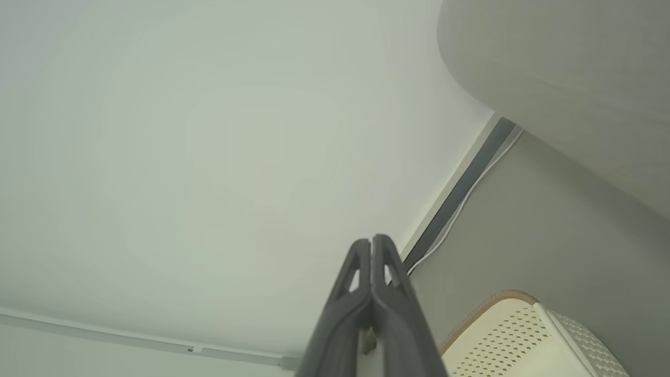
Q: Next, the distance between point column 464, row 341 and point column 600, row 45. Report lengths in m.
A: 0.449 metres.
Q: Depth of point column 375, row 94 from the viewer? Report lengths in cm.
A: 70.3 centimetres.
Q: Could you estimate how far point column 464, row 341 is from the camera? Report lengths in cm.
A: 49.6 centimetres.
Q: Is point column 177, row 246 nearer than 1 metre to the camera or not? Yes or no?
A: Yes.
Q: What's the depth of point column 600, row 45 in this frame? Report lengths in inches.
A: 7.7 inches.
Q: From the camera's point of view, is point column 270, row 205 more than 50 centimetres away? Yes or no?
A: Yes.
